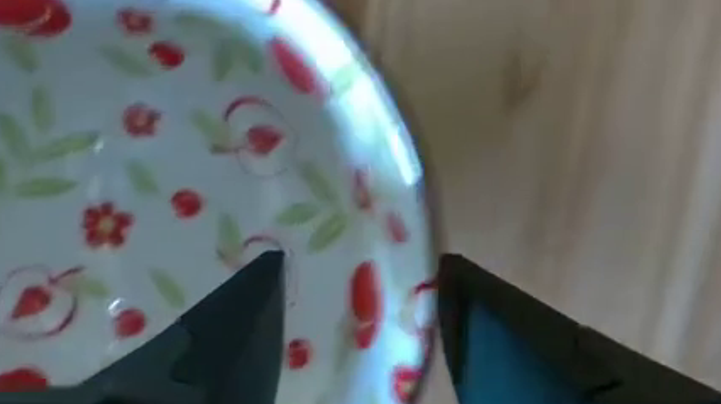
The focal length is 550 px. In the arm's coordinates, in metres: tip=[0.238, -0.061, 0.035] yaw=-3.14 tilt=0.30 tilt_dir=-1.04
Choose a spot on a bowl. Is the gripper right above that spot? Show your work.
Bowl: pixel (107, 122)
Where the gripper would land: (380, 246)
Error right in the image ≈ -0.076 m
Error up in the image ≈ 0.033 m
Image right, in the arm's axes = (cos(yaw), sin(yaw)) = (cos(-3.14), sin(-3.14)) = (-1.000, -0.002)
Image up, in the arm's axes = (-sin(yaw), cos(yaw)) = (0.002, -1.000)
Move = error right * image right + error up * image up = -0.076 * (-1.000, -0.002) + 0.033 * (0.002, -1.000) = (0.076, -0.033) m
Target = tip + move = (0.238, -0.061) + (0.076, -0.033) = (0.314, -0.094) m
Length of the move = sqrt(0.076^2 + (-0.033)^2) = 0.083 m
Lined up (within 0.02 m)? 0.083 >= 0.02, so no
